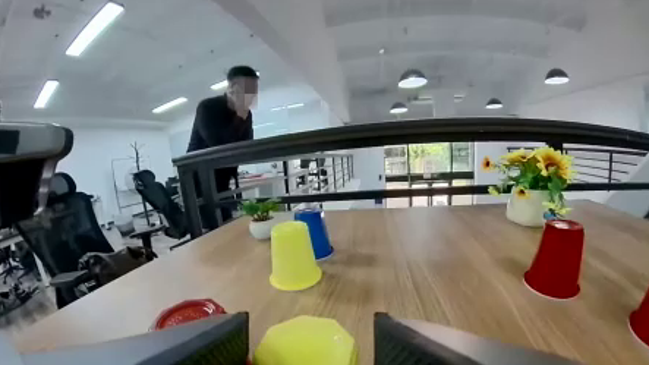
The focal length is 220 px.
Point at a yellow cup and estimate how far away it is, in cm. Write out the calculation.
Pixel: (295, 271)
Endpoints: (271, 256), (314, 256)
Apparent size = 314 - 271 = 43 px
Actual size ≈ 5.6 cm
Depth = focal length * actual size / apparent size = 220 * 5.6 / 43 = 28.7 cm
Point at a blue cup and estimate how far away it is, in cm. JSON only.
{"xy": [311, 216], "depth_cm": 35.6}
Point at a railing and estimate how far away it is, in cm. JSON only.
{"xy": [279, 144], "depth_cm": 79.3}
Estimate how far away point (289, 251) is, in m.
0.28
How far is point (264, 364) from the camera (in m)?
0.08
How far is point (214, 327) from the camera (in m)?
0.07
